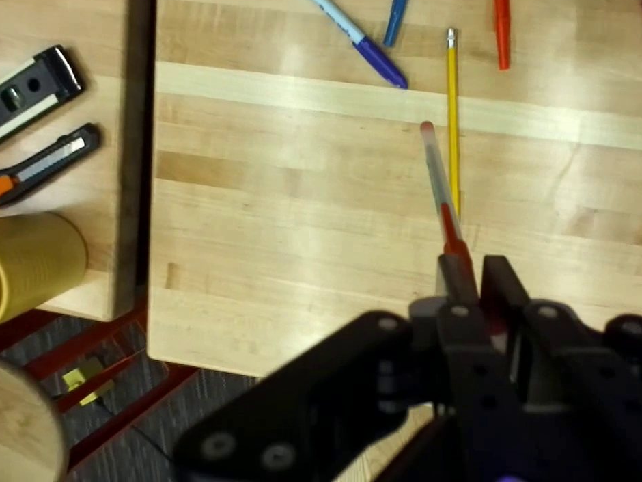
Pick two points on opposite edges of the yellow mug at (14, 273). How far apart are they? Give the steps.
Real span ≈ 8.3 cm
Endpoints: (6, 217), (20, 314)
Apparent span = sqrt((20 - 6)^2 + (314 - 217)^2) = 98 px
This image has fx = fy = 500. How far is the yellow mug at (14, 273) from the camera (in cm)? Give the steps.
Distance = focal length * real span / apparent span = 500 * 8.3 / 98 = 42.3 cm
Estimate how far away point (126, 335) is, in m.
1.557
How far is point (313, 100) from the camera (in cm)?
43.5
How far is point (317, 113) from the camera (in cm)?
43.6
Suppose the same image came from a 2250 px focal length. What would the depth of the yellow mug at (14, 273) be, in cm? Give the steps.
Distance = focal length * real span / apparent span = 2250 * 8.3 / 98 = 190.6 cm
